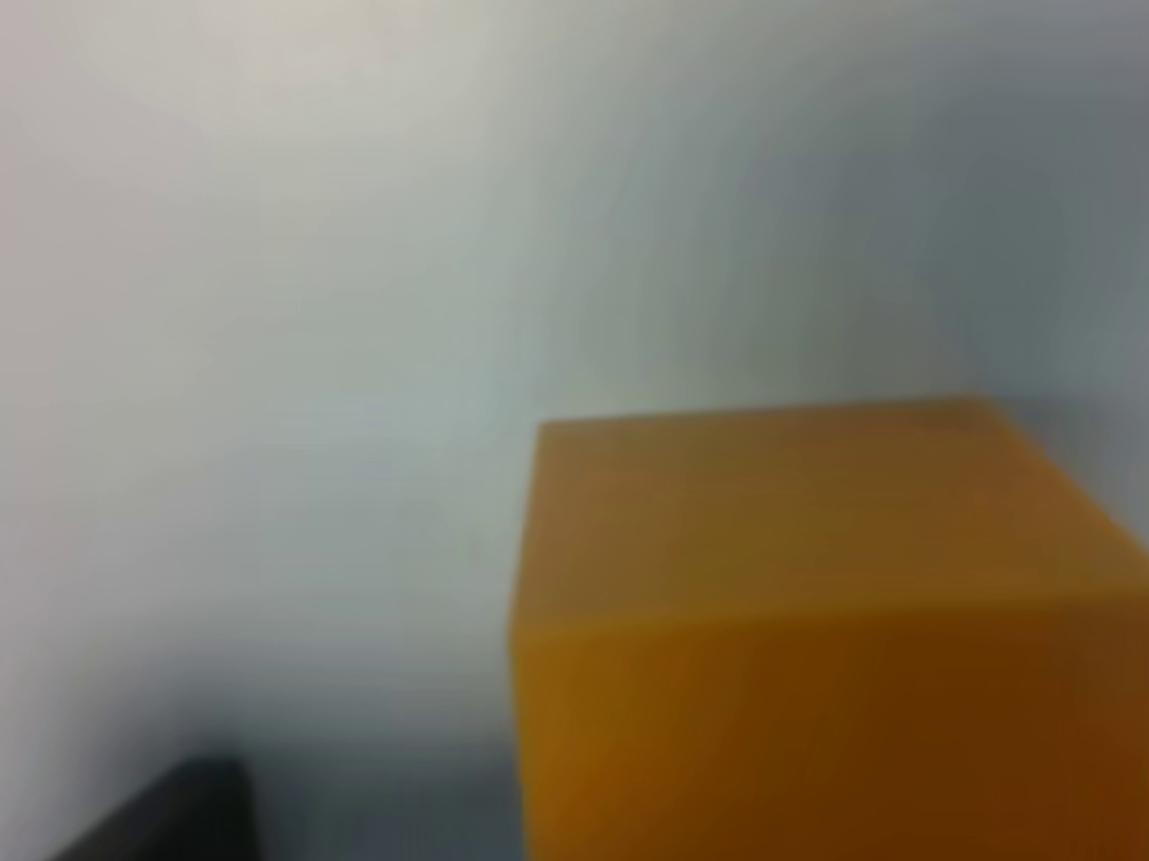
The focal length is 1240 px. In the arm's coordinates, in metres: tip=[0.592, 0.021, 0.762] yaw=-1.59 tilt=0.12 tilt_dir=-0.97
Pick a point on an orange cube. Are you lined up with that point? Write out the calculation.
Orange cube: at (837, 694)
Going straight down, the gripper lands at: (683, 800)
Error right in the picture ≈ 0.006 m
Error up in the picture ≈ 0.026 m
Picture right, in the arm's axes = (cos(yaw), sin(yaw)) = (cos(-1.59), sin(-1.59)) = (-0.019, -1.000)
Picture up, in the arm's axes = (-sin(yaw), cos(yaw)) = (1.000, -0.019)
Move = error right × picture right + error up × picture up = 0.006 × (-0.019, -1.000) + 0.026 × (1.000, -0.019) = (0.026, -0.006) m
Target = tip + move = (0.592, 0.021) + (0.026, -0.006) = (0.618, 0.015) m
Length of the move = √(0.026² + (-0.006)²) = 0.027 m
Lined up (within 0.02 m)? 0.027 ≥ 0.02, so no
